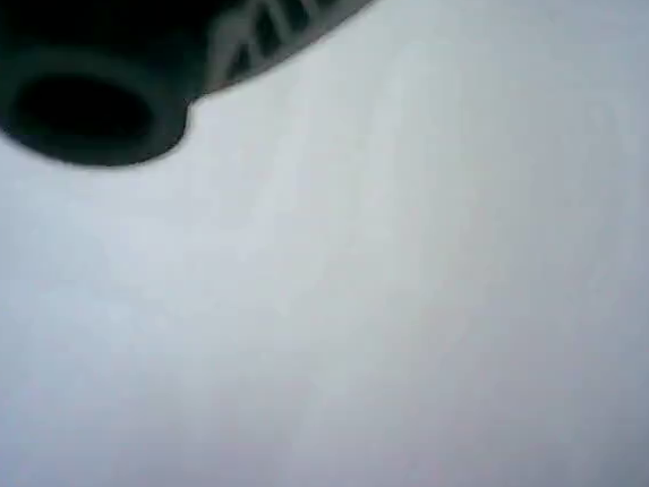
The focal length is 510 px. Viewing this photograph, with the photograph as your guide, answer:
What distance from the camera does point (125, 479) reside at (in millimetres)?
253

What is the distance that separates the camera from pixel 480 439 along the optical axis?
0.239 meters

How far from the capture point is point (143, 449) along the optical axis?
0.813ft

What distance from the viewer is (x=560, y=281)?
0.711 feet

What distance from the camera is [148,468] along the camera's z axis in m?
0.251

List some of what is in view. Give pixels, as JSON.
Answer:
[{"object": "black sleeve", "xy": [80, 97]}]

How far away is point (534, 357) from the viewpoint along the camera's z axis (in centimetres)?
22.7

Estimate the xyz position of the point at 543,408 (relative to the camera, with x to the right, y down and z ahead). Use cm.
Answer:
(10.1, 7.6, 23.3)

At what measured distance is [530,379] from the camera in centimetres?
23.0

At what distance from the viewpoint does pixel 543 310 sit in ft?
0.724
